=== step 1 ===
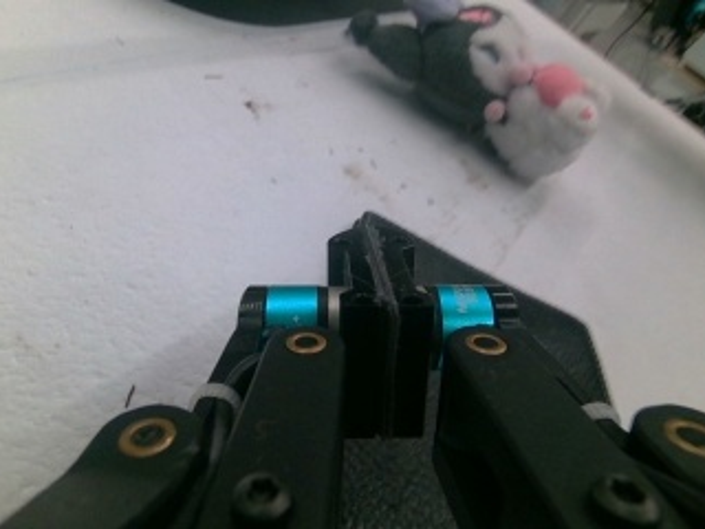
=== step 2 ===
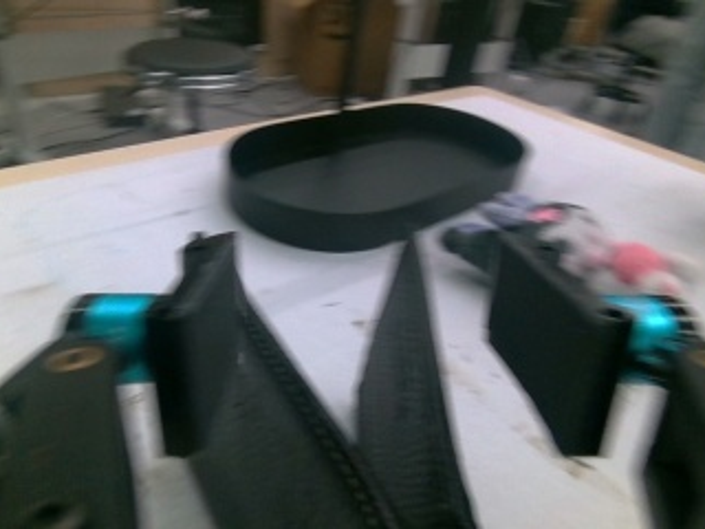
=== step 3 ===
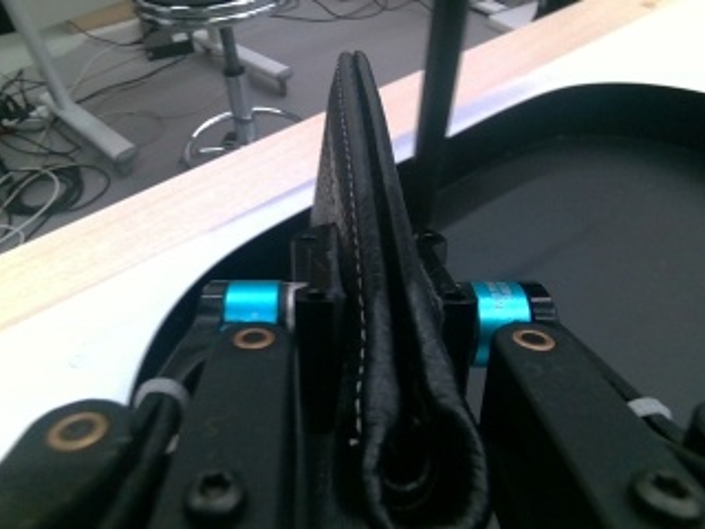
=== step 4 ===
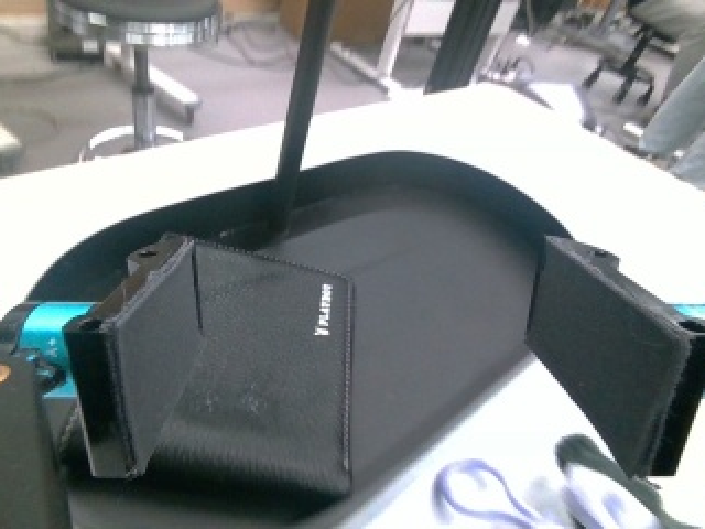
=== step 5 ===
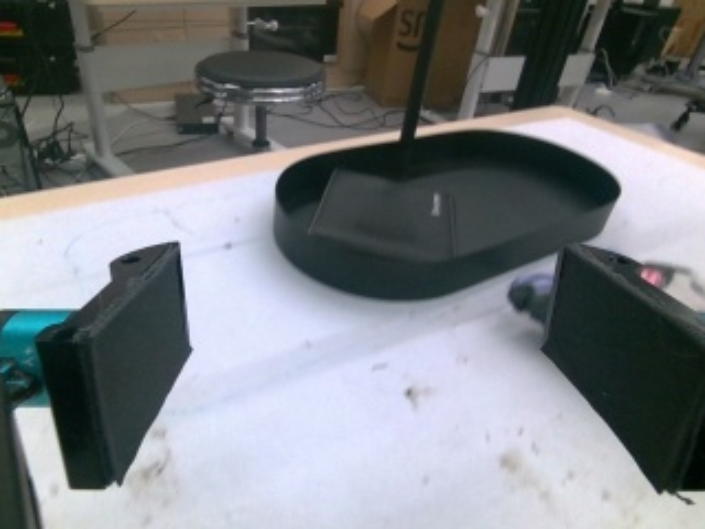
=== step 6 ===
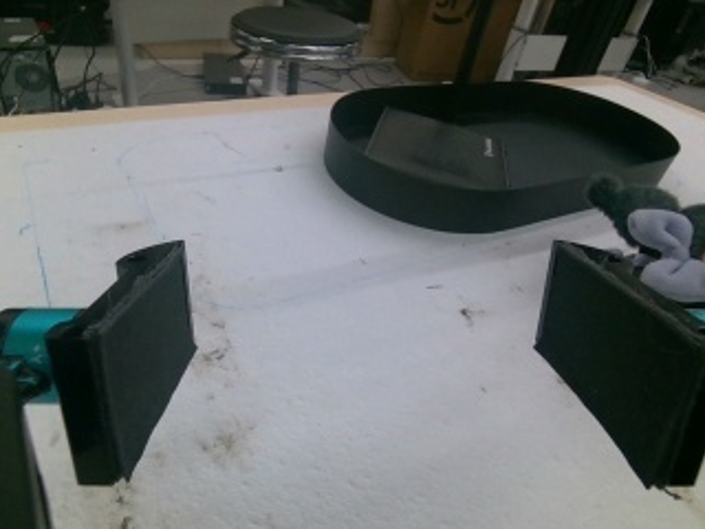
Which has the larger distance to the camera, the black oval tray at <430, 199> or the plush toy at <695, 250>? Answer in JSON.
{"answer": "black oval tray"}
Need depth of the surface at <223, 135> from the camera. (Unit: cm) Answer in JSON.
{"answer_cm": 34.1}
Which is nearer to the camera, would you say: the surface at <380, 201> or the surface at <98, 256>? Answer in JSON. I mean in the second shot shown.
{"answer": "surface at <98, 256>"}
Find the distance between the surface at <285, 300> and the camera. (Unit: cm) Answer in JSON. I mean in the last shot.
{"answer_cm": 21.9}
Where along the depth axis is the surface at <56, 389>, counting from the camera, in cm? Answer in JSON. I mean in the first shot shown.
{"answer_cm": 10.5}
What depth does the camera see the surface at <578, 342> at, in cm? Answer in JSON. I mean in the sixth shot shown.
{"answer_cm": 9.5}
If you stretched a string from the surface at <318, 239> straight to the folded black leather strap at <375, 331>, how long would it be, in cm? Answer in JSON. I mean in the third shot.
{"answer_cm": 3.4}
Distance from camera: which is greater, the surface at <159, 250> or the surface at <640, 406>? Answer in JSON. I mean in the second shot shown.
{"answer": "surface at <159, 250>"}
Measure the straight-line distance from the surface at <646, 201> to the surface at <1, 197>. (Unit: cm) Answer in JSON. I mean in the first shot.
{"answer_cm": 36.2}
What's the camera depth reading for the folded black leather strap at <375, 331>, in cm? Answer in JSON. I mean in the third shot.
{"answer_cm": 8.4}
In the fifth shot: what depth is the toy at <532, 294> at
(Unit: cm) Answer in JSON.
{"answer_cm": 26.9}
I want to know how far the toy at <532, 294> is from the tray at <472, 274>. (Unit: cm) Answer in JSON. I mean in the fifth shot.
{"answer_cm": 4.2}
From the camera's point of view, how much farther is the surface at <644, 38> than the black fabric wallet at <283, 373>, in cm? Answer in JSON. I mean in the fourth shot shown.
{"answer_cm": 270.5}
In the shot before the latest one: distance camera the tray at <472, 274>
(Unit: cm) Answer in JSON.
{"answer_cm": 30.1}
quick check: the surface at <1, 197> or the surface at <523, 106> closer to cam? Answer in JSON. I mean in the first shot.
{"answer": "surface at <1, 197>"}
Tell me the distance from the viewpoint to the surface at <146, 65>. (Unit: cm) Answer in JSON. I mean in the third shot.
{"answer_cm": 171.4}
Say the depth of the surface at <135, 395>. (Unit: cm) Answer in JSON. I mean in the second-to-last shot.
{"answer_cm": 7.7}
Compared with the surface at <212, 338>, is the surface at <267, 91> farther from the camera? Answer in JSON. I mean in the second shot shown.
{"answer": true}
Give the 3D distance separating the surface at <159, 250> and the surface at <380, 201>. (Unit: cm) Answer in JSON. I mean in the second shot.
{"answer_cm": 17.3}
